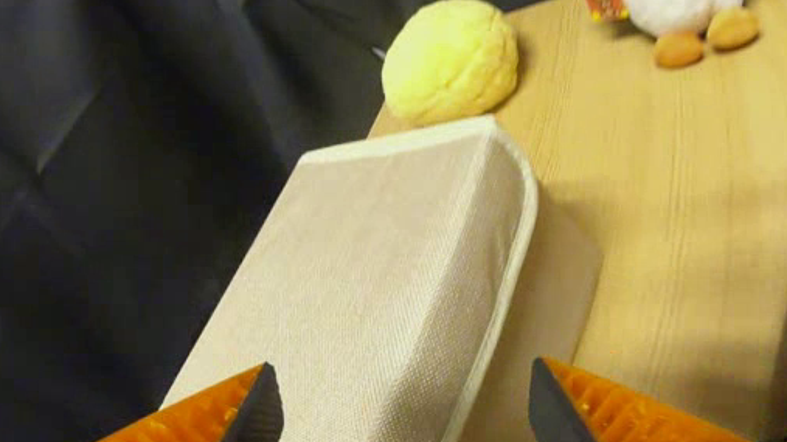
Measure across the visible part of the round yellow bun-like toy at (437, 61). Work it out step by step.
Actual size: about 14.4 cm
Endpoints: (382, 67), (518, 53)
Size in the image = sqrt((518 - 382)^2 + (67 - 53)^2) = 137 px
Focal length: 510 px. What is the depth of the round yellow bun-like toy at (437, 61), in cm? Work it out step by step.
Distance from the camera = focal length * actual size / size in the image = 510 * 14.4 / 137 = 53.6 cm
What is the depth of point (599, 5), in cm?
44.9
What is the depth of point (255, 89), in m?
0.96
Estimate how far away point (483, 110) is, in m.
0.53
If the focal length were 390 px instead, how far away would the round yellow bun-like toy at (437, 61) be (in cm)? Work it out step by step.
Distance from the camera = focal length * actual size / size in the image = 390 * 14.4 / 137 = 41.0 cm
